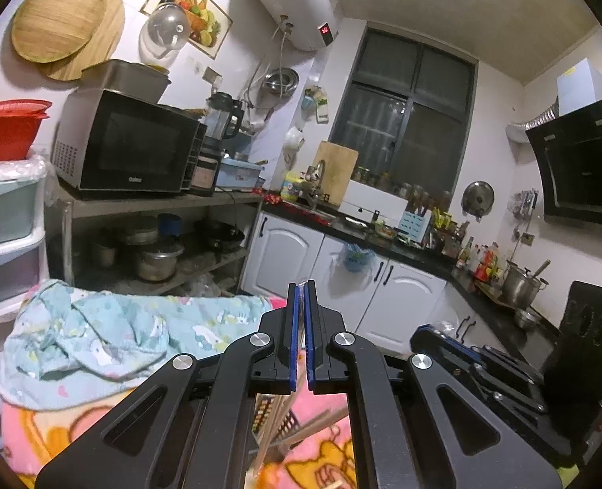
Q: Next: depth of the spot at pixel (x=329, y=183) minus depth of the spot at pixel (x=241, y=141). Give it in metres. Leave out the unit.
A: 0.55
Q: depth from camera for the spot at pixel (x=402, y=284)
Give it in metres. Leave out the unit.
A: 1.37
Q: is the camera less than 2.3 metres away from the spot at pixel (x=204, y=191)
A: yep
Q: How far are the spot at pixel (x=402, y=284) and the spot at pixel (x=146, y=203) from each other in metres? Leave out the unit.
A: 1.35
Q: Work out how far the spot at pixel (x=256, y=258) is from the camera's viewpoint. Give it in metres. Leave out the unit.
A: 1.59
